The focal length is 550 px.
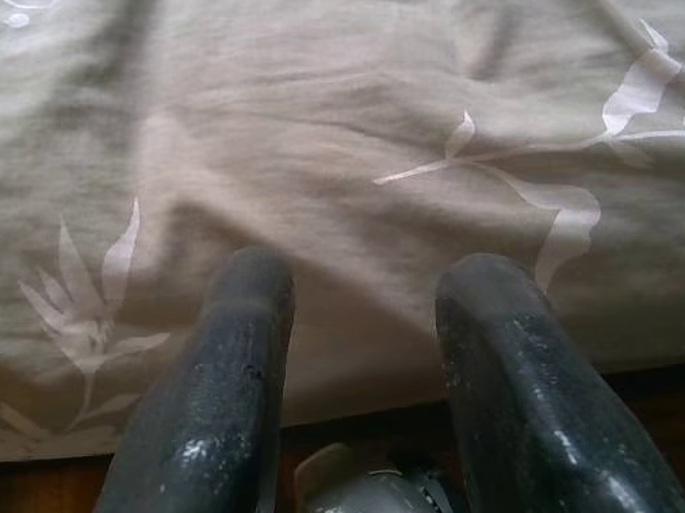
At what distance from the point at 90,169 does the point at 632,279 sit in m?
0.222

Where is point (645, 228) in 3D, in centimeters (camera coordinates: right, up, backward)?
(12.3, 1.2, -22.5)

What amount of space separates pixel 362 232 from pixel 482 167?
0.055 meters

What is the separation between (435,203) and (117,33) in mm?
147

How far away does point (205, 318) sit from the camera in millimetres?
74

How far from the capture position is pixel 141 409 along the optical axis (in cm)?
6.2

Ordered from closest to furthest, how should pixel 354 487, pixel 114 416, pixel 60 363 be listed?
pixel 60 363, pixel 114 416, pixel 354 487

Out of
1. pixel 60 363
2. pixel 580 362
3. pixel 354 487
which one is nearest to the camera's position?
pixel 580 362

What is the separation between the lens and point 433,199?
21.3 centimetres

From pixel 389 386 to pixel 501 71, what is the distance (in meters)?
0.144

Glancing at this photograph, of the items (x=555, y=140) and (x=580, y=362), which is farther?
(x=555, y=140)

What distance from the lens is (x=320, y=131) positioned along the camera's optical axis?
21.4cm

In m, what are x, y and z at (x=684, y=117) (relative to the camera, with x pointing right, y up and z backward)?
(0.141, 0.058, -0.228)

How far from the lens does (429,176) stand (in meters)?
0.214

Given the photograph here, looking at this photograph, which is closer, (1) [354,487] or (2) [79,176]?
(2) [79,176]

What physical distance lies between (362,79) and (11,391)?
0.182m

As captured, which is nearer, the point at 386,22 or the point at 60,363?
the point at 60,363

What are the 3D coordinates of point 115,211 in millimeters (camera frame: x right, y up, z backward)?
(-85, 17, -200)

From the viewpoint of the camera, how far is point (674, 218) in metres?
0.226

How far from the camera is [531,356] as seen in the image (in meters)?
0.066

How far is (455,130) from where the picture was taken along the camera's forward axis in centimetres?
21.9

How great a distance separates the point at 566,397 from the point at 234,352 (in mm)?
38

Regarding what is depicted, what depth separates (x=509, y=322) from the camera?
0.073m
